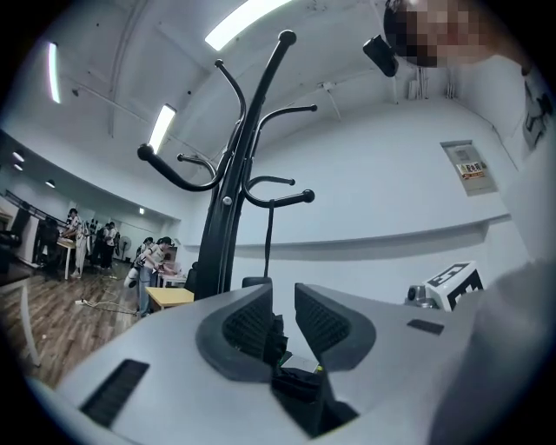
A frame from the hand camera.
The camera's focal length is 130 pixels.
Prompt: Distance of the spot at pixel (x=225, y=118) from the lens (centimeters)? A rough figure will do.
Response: 172 cm

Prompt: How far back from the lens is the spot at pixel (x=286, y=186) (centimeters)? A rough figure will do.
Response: 148 cm

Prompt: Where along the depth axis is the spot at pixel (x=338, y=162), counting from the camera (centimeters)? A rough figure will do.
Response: 118 cm

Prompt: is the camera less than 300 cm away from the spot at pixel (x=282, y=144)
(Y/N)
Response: Y

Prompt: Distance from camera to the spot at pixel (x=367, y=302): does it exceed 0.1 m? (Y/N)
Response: N

